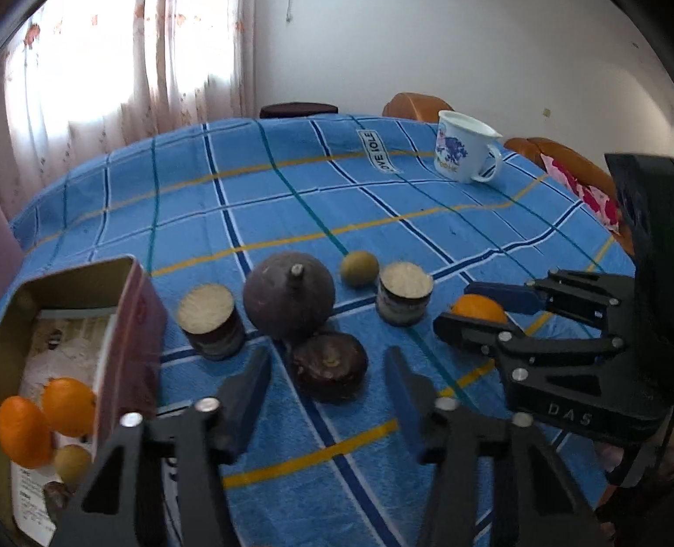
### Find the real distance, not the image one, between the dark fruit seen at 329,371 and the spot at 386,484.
0.062 m.

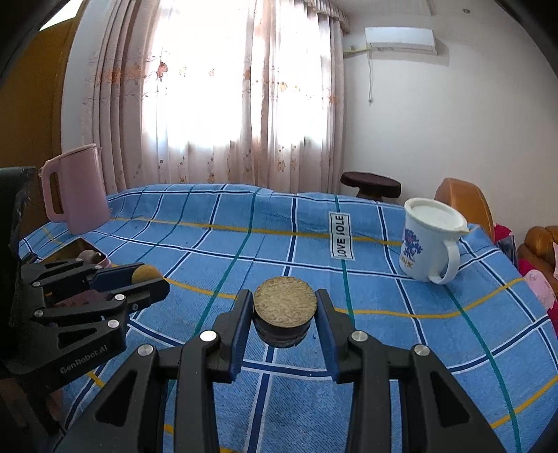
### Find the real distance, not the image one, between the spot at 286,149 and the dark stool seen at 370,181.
0.802 m.

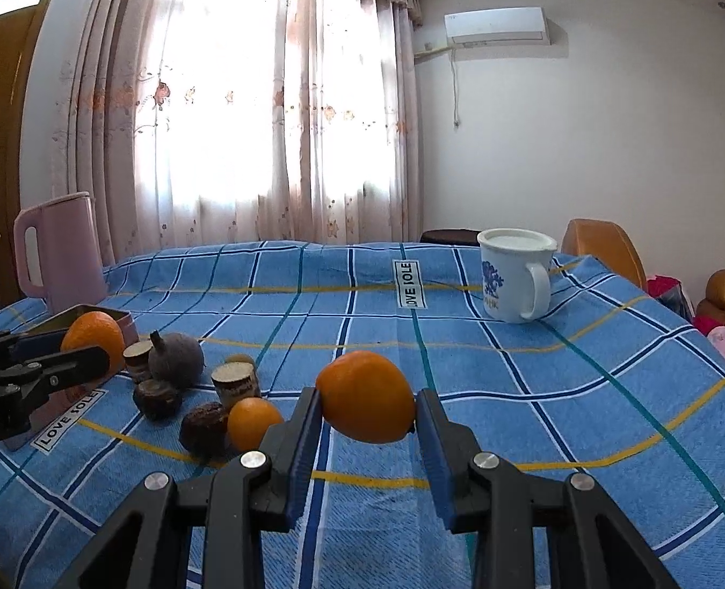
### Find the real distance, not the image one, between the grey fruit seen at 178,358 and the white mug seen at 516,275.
0.341 m.

